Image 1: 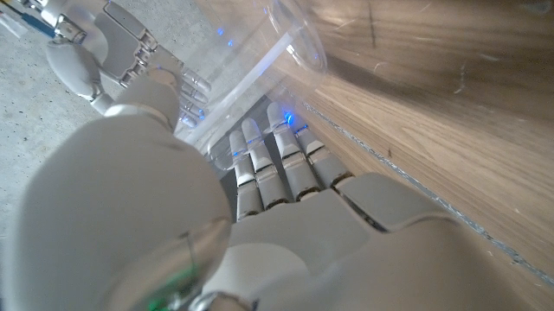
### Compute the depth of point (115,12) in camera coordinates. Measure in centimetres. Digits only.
27

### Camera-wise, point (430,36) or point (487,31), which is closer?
point (487,31)

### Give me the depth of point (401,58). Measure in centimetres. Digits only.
13

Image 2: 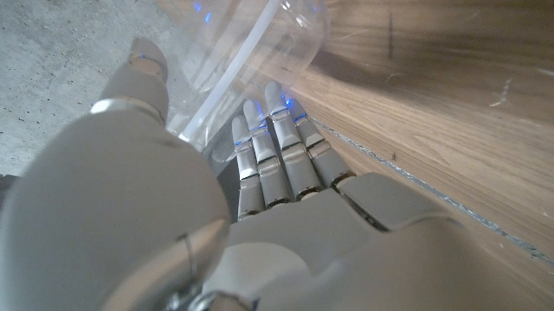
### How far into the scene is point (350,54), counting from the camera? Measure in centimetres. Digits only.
15

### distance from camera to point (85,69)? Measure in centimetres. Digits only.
59

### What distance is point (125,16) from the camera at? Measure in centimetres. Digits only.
58

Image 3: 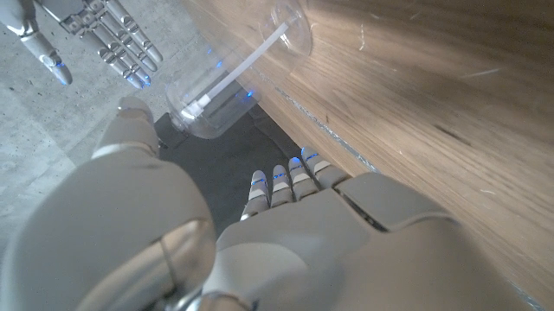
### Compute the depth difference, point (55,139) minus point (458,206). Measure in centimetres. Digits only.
59

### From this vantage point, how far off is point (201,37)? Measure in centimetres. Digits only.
80

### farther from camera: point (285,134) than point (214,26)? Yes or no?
yes

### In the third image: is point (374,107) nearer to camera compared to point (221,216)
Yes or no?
yes

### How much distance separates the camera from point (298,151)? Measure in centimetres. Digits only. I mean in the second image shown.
12

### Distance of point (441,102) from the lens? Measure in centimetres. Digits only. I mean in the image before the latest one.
12

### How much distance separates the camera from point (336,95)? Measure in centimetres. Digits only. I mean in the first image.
25

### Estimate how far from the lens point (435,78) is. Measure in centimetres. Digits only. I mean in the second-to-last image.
11

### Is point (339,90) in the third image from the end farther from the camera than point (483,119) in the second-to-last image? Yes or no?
yes

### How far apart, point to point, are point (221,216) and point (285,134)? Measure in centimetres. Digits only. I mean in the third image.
33

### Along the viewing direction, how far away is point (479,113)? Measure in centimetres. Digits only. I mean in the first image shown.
11

